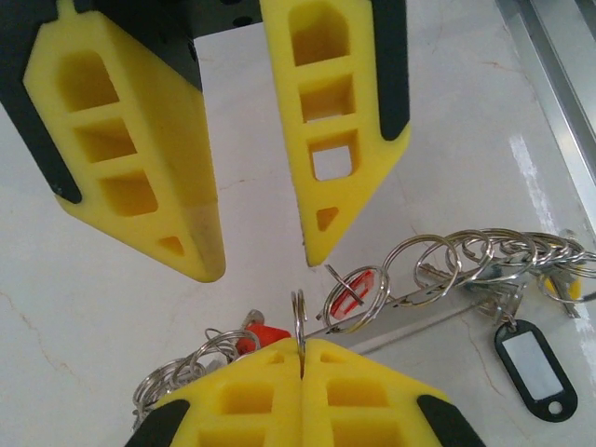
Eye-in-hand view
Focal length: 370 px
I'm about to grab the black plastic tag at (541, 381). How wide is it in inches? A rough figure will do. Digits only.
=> 1
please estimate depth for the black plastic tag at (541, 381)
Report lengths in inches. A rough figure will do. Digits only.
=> 7
